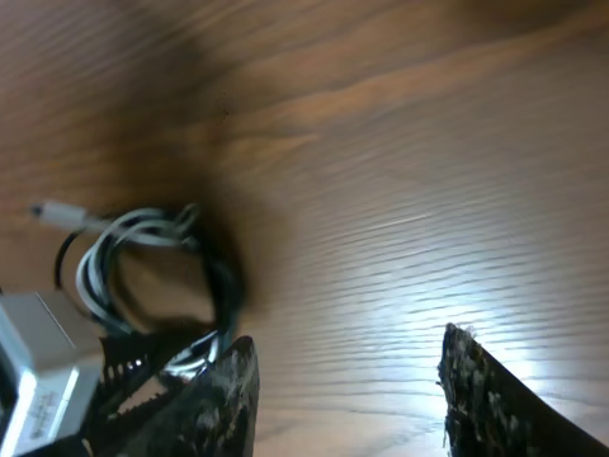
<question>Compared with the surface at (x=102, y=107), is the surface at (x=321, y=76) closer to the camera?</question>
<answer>Yes</answer>
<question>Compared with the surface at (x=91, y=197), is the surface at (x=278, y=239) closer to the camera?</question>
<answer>Yes</answer>
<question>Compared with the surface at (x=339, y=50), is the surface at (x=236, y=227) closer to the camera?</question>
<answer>No</answer>
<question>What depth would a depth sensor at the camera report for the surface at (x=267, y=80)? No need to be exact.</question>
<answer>231mm</answer>
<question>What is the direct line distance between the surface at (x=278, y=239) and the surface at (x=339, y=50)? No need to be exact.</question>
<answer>113mm</answer>
